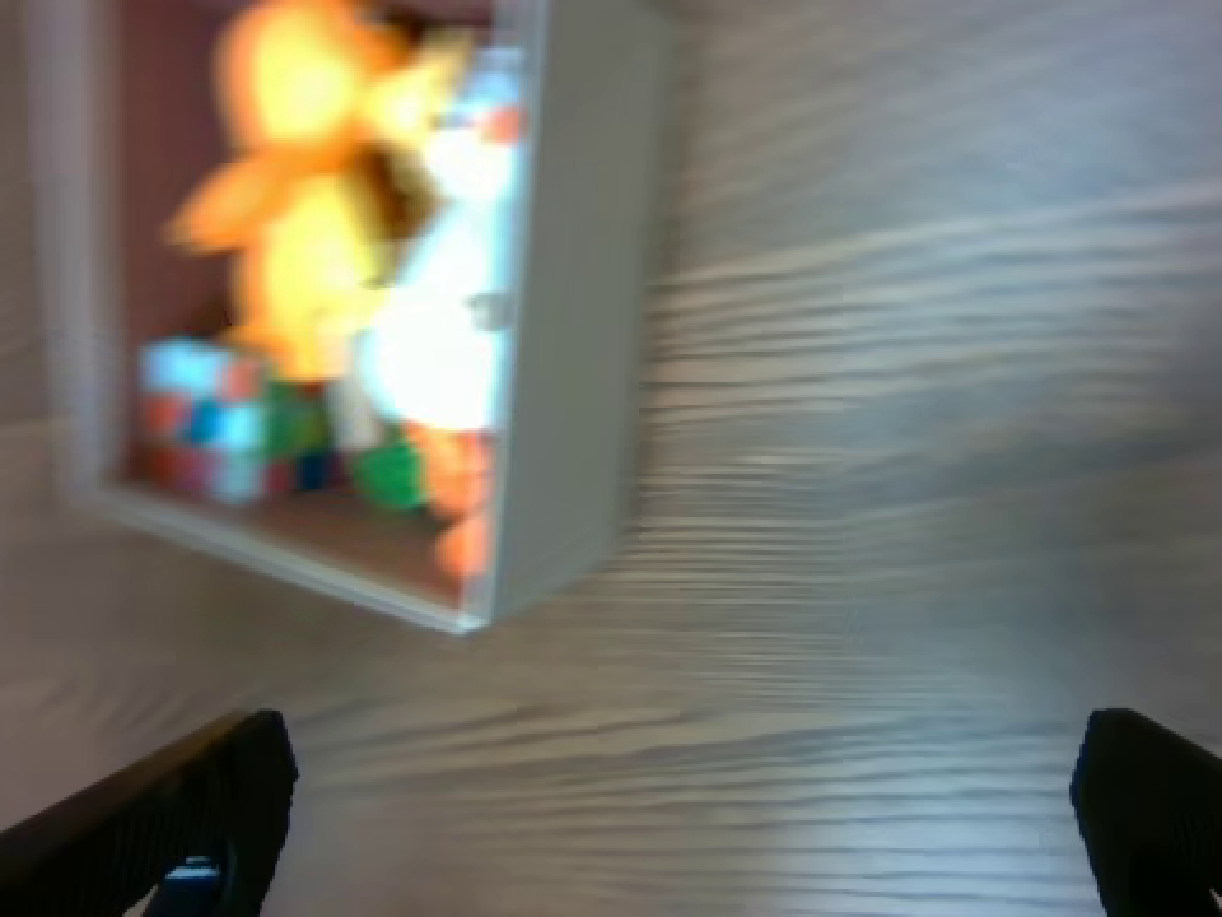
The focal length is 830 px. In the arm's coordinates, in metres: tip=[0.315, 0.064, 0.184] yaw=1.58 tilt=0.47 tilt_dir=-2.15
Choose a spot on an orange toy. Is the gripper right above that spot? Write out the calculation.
Orange toy: pixel (332, 92)
Where the gripper would land: (905, 467)
Gap right in the image ~ -0.188 m
Gap up in the image ~ 0.123 m
Image right, in the arm's axes = (cos(yaw), sin(yaw)) = (cos(1.58), sin(1.58)) = (-0.009, 1.000)
Image up, in the arm's axes = (-sin(yaw), cos(yaw)) = (-1.000, -0.009)
Move = gap right * image right + gap up * image up = -0.188 * (-0.009, 1.000) + 0.123 * (-1.000, -0.009) = (-0.121, -0.189) m
Target = tip + move = (0.315, 0.064) + (-0.121, -0.189) = (0.194, -0.125) m
Distance to move = sqrt((-0.121)**2 + (-0.189)**2) = 0.224 m
Lined up (within 0.02 m)? 0.224 >= 0.02, so no
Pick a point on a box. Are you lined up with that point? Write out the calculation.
Box: pixel (123, 105)
Where the gripper would land: (905, 467)
Gap right in the image ~ -0.275 m
Gap up in the image ~ 0.124 m
Image right, in the arm's axes = (cos(yaw), sin(yaw)) = (cos(1.58), sin(1.58)) = (-0.009, 1.000)
Image up, in the arm's axes = (-sin(yaw), cos(yaw)) = (-1.000, -0.009)
Move = gap right * image right + gap up * image up = -0.275 * (-0.009, 1.000) + 0.124 * (-1.000, -0.009) = (-0.122, -0.276) m
Target = tip + move = (0.315, 0.064) + (-0.122, -0.276) = (0.193, -0.212) m
Distance to move = sqrt((-0.122)**2 + (-0.276)**2) = 0.302 m
Lined up (within 0.02 m)? 0.302 >= 0.02, so no
